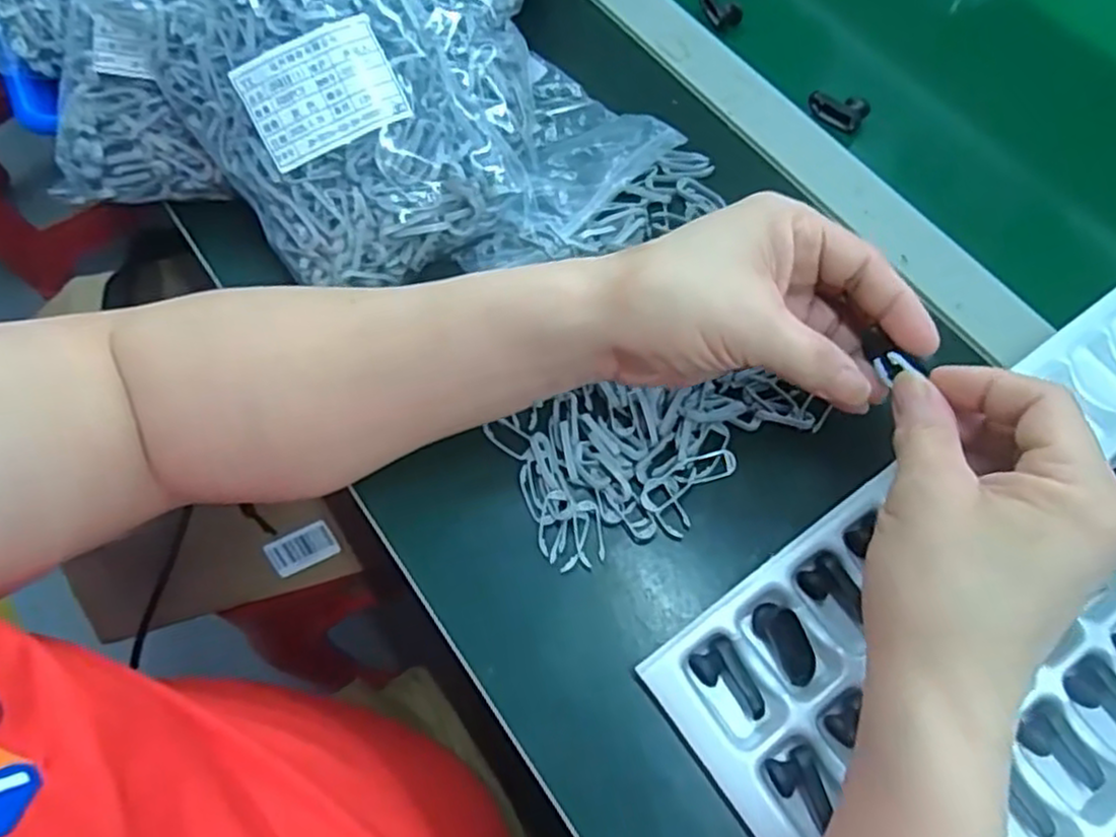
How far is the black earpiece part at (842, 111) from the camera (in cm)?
46.4
